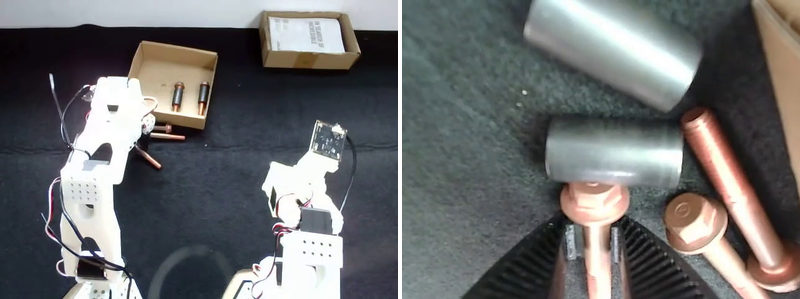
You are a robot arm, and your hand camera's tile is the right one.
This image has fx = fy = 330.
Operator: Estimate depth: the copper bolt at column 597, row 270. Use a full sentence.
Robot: From the viewpoint of this photo, the copper bolt at column 597, row 270 is 12.8 centimetres away.
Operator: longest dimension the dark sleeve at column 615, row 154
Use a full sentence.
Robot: From one end to the other, the dark sleeve at column 615, row 154 is roughly 3.9 centimetres.
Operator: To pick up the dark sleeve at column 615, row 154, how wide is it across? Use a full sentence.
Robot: The real width of the dark sleeve at column 615, row 154 is roughly 1.9 centimetres.
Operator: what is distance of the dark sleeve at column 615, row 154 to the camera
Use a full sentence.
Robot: From the look of it, the dark sleeve at column 615, row 154 is 9.4 centimetres from the camera.
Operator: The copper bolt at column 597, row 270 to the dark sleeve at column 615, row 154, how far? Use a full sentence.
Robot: The estimated distance from the dark sleeve at column 615, row 154 to the copper bolt at column 597, row 270 is 5.5 centimetres.
